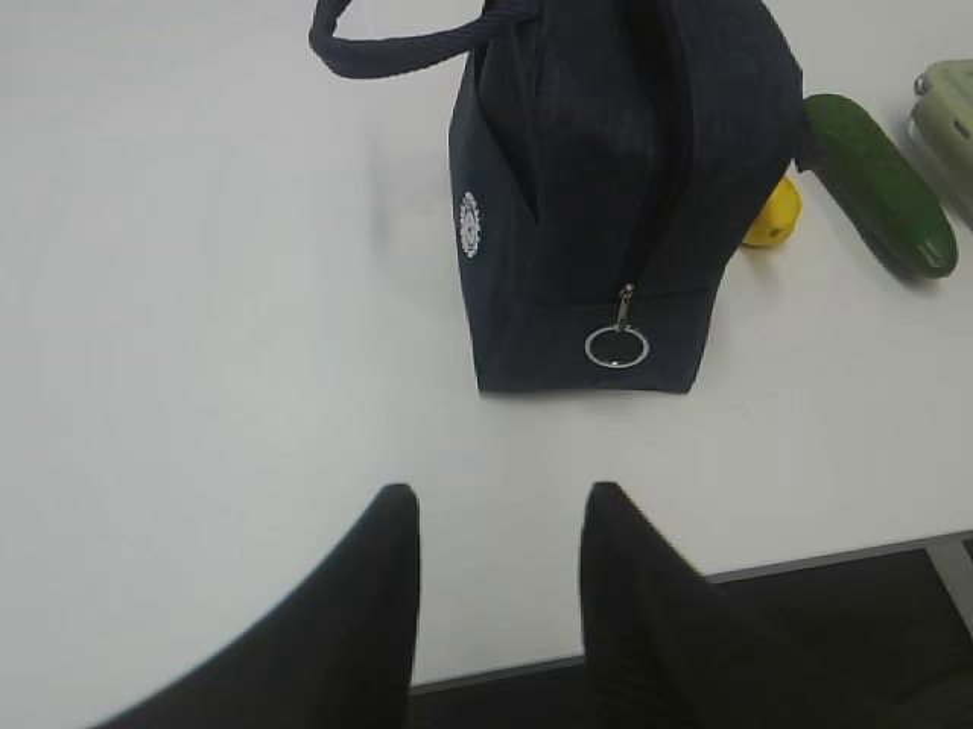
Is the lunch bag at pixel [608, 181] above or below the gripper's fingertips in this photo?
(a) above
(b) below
(a)
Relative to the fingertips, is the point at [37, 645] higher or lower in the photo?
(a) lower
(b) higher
(a)
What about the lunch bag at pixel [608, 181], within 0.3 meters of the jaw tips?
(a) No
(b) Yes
(b)
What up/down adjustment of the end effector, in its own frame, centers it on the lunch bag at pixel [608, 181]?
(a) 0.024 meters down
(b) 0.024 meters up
(b)
